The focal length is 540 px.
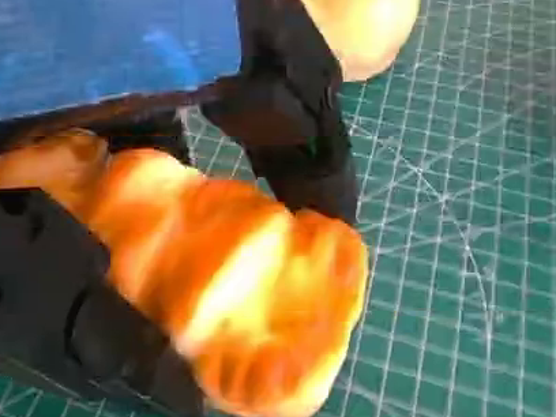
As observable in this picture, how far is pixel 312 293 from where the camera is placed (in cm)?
13.1

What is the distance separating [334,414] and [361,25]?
0.450 ft

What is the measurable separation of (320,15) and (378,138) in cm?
5.3

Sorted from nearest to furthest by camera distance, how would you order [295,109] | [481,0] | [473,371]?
[295,109] → [473,371] → [481,0]

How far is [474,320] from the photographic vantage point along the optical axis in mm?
175

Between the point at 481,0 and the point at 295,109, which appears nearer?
the point at 295,109

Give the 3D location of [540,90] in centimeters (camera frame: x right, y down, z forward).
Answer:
(11.2, -5.1, 23.4)

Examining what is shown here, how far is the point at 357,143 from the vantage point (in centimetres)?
21.3

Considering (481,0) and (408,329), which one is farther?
(481,0)

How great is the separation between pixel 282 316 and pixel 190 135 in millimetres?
106

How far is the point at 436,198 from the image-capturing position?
200mm

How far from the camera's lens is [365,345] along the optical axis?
16.9cm

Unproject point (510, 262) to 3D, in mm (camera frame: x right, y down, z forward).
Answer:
(78, 18, 187)

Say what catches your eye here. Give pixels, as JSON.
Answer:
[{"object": "orange-brown bread", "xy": [229, 289]}]

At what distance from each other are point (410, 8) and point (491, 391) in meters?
0.142

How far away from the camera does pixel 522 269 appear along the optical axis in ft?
0.610

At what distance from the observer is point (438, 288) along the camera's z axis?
18.1 cm

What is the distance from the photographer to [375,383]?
16.3 cm
